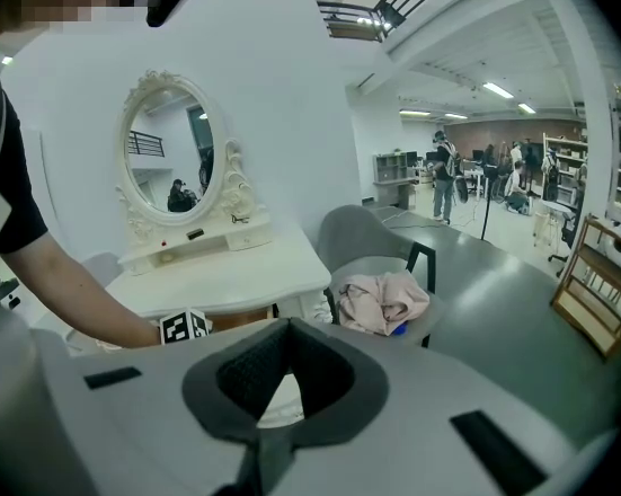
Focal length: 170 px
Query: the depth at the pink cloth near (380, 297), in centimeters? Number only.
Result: 62
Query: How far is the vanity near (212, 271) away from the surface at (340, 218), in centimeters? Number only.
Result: 59
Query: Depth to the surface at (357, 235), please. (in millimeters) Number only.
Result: 813
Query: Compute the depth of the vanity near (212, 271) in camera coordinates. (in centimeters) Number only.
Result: 50
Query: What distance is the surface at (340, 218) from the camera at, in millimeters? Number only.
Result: 789
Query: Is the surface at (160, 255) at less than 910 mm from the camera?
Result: yes
